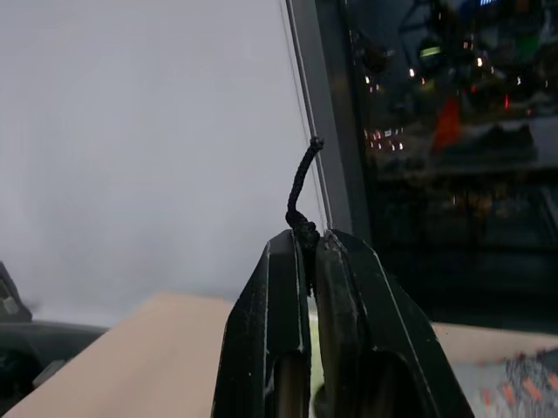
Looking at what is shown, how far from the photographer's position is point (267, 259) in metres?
0.08

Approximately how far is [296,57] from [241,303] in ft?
1.63

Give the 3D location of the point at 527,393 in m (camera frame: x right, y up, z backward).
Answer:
(0.232, -0.168, -0.307)

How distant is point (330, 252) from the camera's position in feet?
0.27

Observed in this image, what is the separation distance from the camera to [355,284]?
0.07 m

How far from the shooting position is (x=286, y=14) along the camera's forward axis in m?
0.48

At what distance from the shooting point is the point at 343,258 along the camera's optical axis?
78mm

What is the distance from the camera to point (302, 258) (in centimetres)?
8.1

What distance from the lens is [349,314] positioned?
6.5 cm

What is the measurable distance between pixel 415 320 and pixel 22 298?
1.17 m

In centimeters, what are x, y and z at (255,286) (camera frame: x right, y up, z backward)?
(-0.4, -1.7, -7.3)

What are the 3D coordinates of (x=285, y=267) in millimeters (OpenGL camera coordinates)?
(3, -13, -77)

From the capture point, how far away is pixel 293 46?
0.49 metres

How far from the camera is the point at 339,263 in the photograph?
3.01 inches
